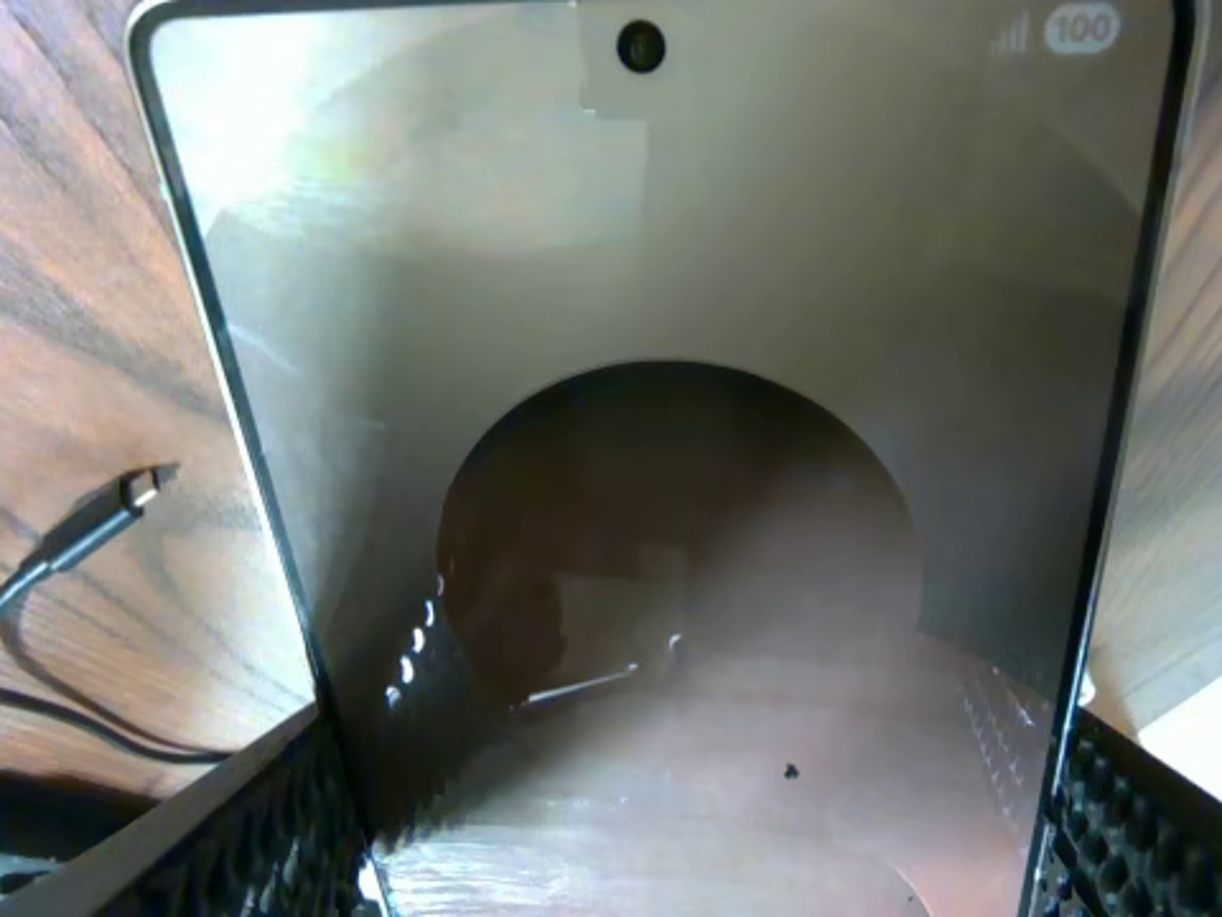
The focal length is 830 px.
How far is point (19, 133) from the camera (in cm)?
12.7
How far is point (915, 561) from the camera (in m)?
0.076
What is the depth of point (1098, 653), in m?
0.573
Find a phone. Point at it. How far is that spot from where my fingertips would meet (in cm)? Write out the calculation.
Where the fingertips would meet: at (707, 752), depth ≈ 9.5 cm
Phone: at (673, 268), depth ≈ 6.7 cm
Forward = object depth − fingertip depth = 6.7 − 9.5 = -2.8 cm
Right of the fingertips ≈ -0.3 cm
Down from the fingertips ≈ -4.9 cm
Total distance = √(forward² + right² + down²) = √((-2.8)² + (-0.3)² + (-4.9)²) = 5.7 cm
